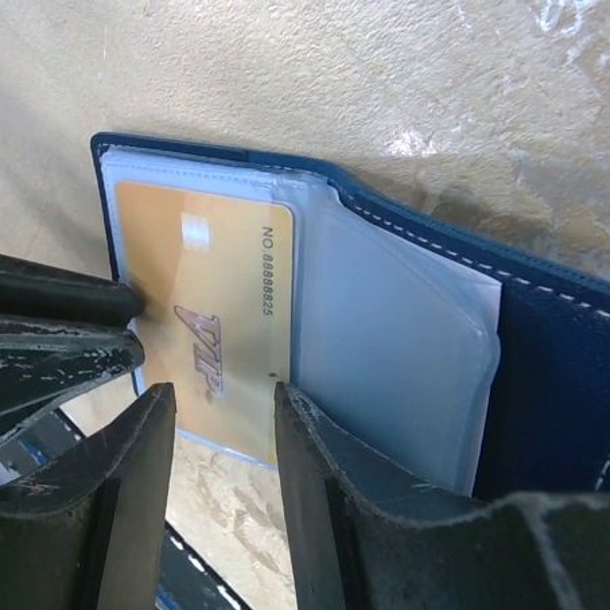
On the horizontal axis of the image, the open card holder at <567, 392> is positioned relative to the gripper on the right.
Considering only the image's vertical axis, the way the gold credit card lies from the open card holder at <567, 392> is up.
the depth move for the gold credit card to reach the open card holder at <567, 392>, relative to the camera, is closer
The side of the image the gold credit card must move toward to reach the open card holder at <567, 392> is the right.
